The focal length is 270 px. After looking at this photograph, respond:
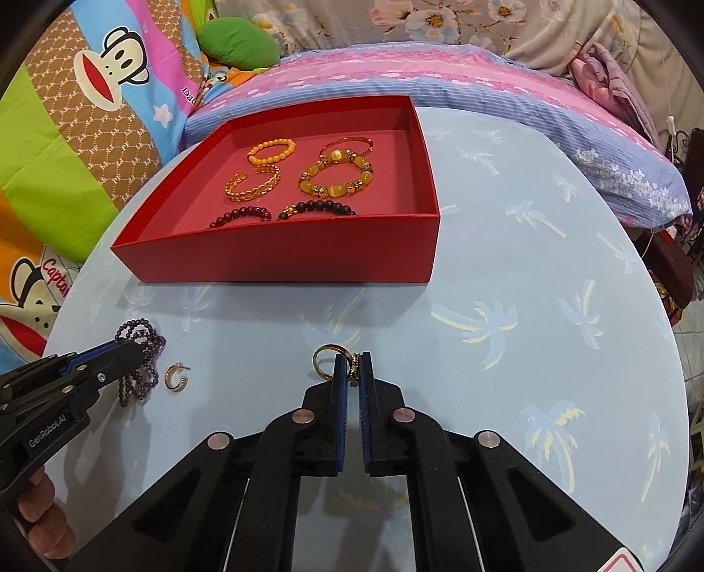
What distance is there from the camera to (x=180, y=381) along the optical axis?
0.451 feet

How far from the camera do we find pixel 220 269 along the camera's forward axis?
162 mm

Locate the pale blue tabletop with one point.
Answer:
(506, 273)

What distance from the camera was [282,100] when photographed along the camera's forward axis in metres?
0.394

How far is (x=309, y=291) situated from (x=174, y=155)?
20.64 inches

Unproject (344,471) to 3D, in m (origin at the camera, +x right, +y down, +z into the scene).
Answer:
(-0.004, 0.080, 0.106)

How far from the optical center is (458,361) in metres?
0.129

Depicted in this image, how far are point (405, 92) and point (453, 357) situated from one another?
0.442 meters

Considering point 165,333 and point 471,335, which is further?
point 165,333

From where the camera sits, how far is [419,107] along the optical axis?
346 millimetres

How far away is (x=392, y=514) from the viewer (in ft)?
0.300

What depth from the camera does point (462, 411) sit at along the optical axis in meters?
0.114

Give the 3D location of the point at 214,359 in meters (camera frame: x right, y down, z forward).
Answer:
(-0.083, 0.038, 0.146)

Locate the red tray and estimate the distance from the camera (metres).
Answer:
(282, 260), 0.150 metres

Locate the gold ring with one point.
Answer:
[328,362]

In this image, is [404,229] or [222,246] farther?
[222,246]

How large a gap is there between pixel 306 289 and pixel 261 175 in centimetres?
17.0

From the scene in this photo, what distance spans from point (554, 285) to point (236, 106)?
579mm

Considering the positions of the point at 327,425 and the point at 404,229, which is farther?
the point at 404,229

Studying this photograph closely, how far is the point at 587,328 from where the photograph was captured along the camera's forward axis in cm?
12.3
